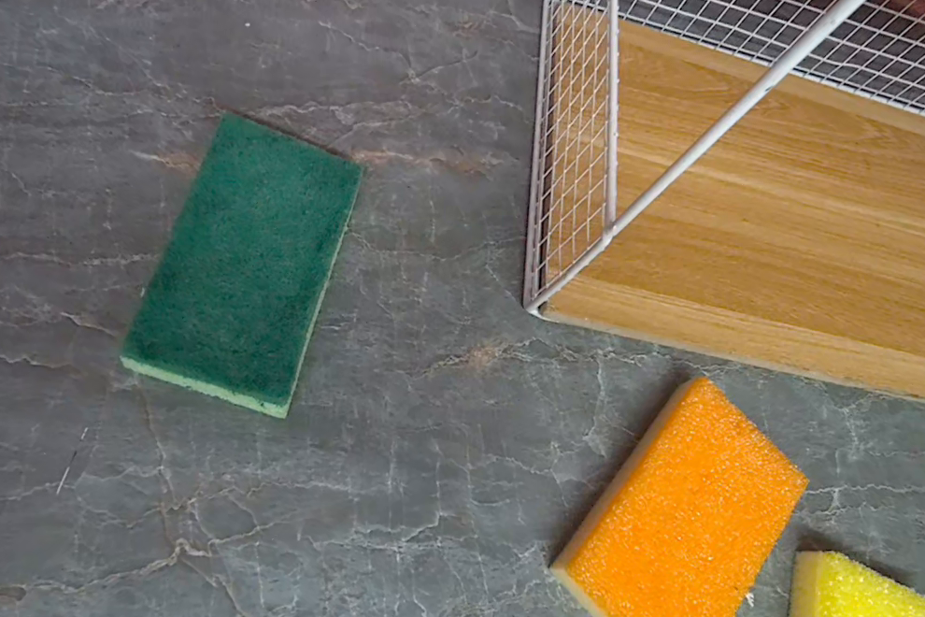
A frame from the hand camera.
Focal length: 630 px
The width across the green sponge at pixel (220, 329) works out to 6.7 cm.
The overall length of the green sponge at pixel (220, 329) works out to 11.5 cm.
Judging by eye, the orange sponge at pixel (662, 558) is 27.0 cm from the camera.
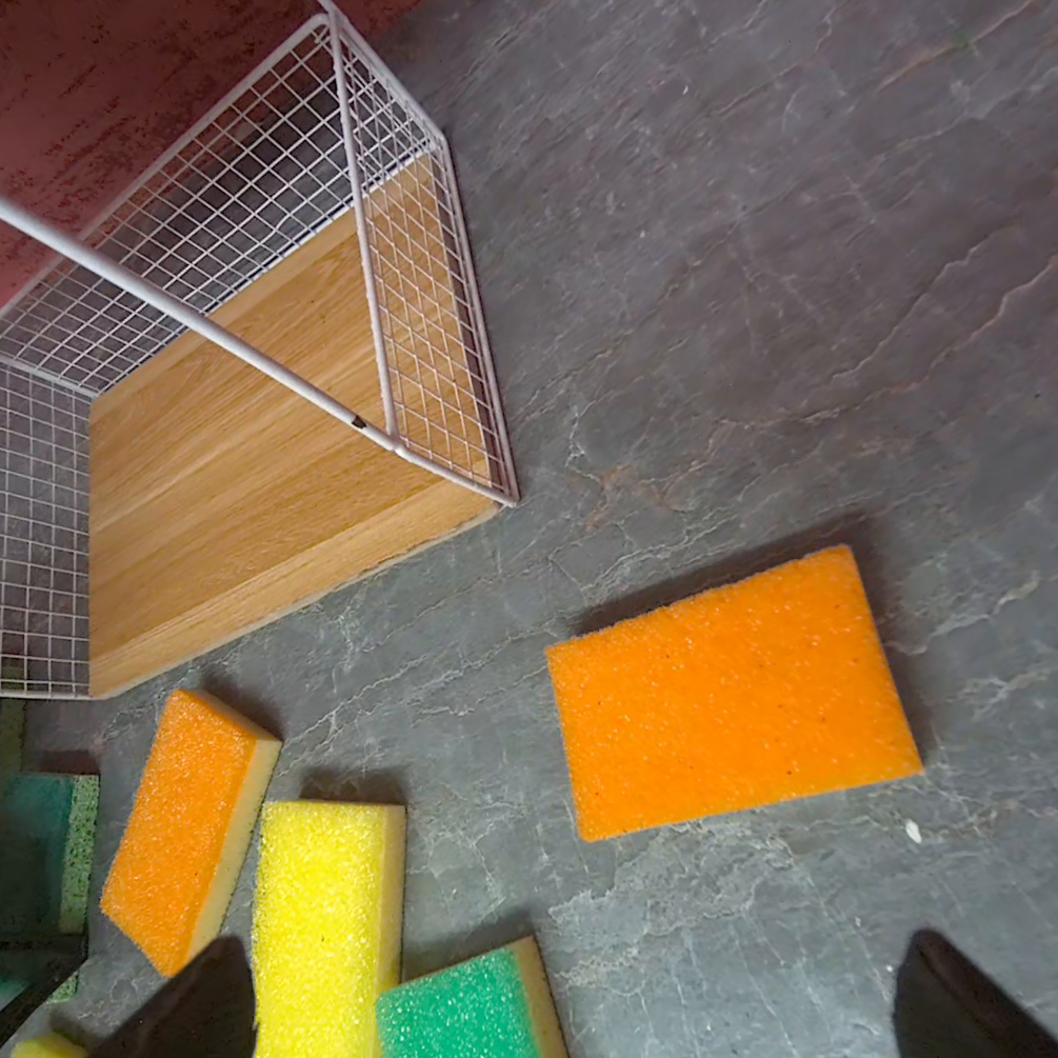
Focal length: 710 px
The overall length of the orange-topped sponge at pixel (726, 706) works out to 11.3 cm.
Judging by eye, the orange-topped sponge at pixel (726, 706) is 23.8 cm from the camera.
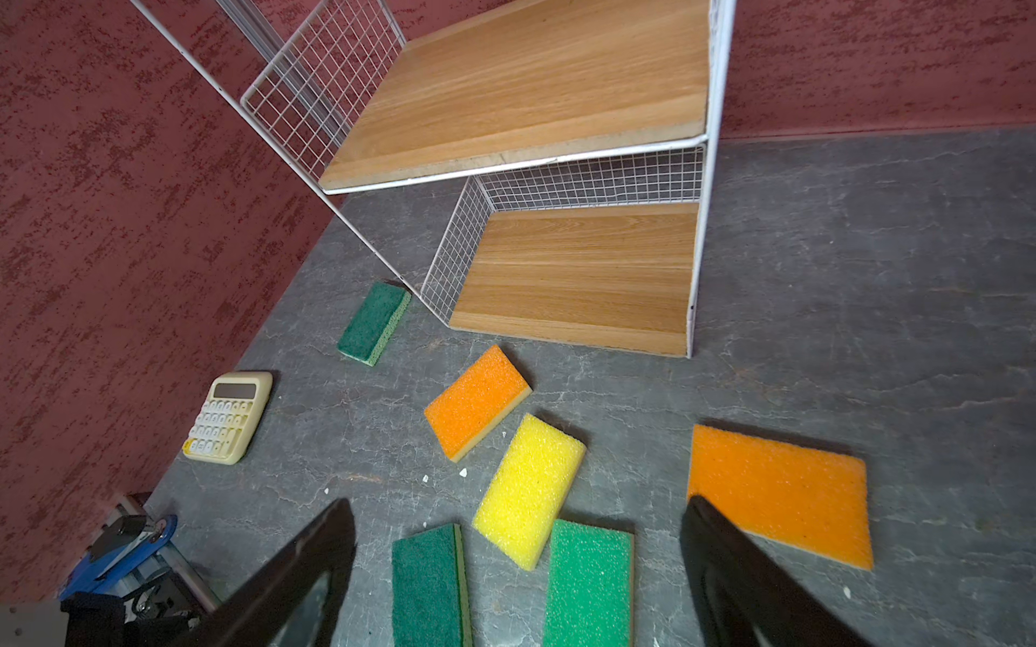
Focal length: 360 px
Judging by eye, the orange sponge at pixel (789, 493) is 27.8 cm from the camera.
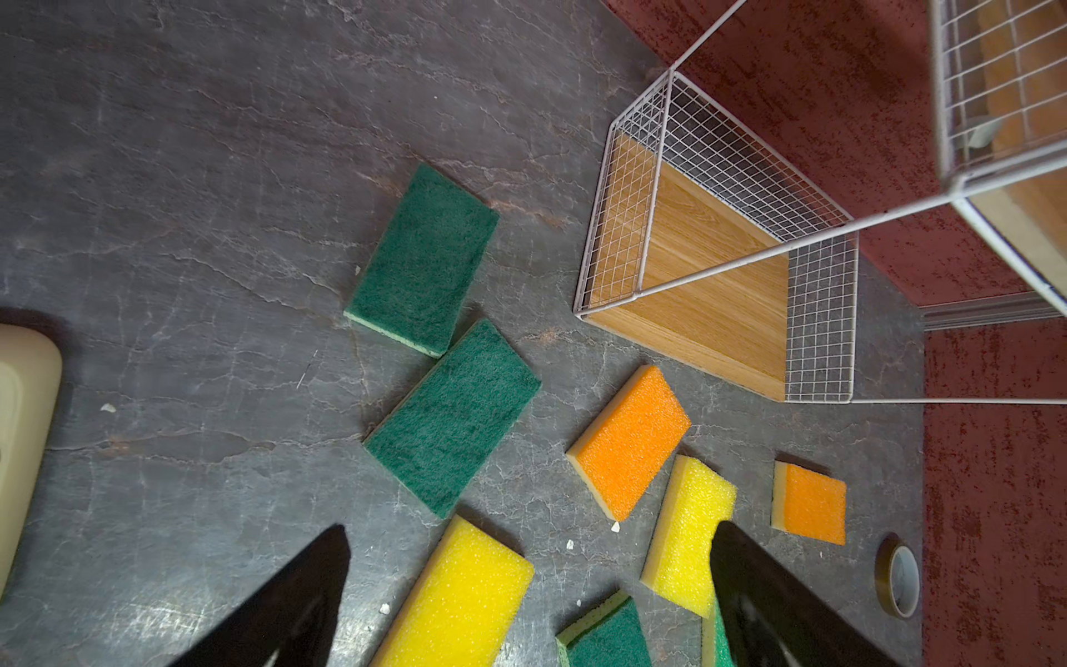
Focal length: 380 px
Judging by eye, the tape roll at pixel (898, 582) is 52.2 cm from the camera.
